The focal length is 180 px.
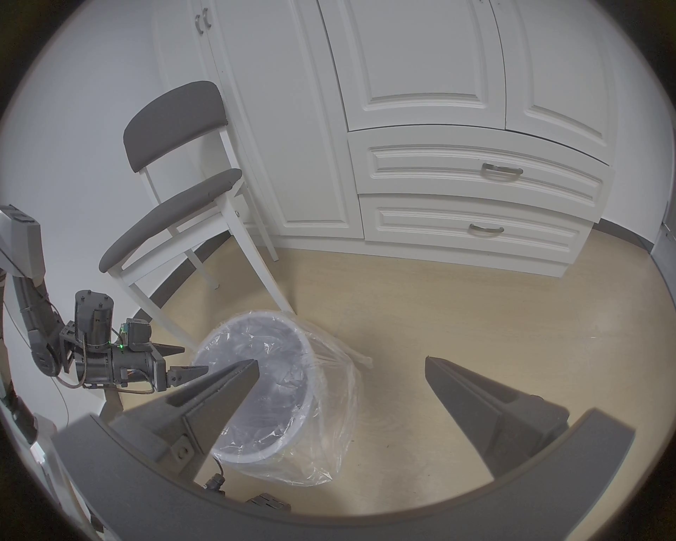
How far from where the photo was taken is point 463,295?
495 millimetres

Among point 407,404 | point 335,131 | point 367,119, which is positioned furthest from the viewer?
point 335,131

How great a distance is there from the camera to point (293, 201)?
25.77 inches

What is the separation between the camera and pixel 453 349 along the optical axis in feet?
1.29

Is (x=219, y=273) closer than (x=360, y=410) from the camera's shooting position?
No

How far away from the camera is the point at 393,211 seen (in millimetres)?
543

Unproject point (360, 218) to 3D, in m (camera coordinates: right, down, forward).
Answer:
(0.075, -0.180, 0.607)

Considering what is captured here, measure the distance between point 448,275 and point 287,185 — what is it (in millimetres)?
648

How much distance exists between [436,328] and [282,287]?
1.792 ft

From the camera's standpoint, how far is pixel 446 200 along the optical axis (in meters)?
0.45

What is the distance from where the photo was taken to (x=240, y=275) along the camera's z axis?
80.8 cm

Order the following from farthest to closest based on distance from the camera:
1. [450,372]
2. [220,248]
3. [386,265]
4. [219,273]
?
[220,248]
[219,273]
[386,265]
[450,372]

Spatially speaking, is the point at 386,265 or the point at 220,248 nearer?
the point at 386,265

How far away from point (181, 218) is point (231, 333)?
226 millimetres

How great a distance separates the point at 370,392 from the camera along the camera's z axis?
0.37 metres

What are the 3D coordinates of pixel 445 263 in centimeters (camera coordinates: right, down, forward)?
(39.2, -2.8, 60.5)

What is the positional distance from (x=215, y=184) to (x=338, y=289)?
1.556 ft

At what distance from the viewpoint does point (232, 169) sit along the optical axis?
46.4cm

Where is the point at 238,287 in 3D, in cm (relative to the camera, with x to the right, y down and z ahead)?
(-44.5, 7.3, 75.1)

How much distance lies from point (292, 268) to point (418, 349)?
0.56m

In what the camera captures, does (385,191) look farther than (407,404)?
Yes

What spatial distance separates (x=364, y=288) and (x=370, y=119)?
498 mm

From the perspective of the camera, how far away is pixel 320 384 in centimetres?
19.8
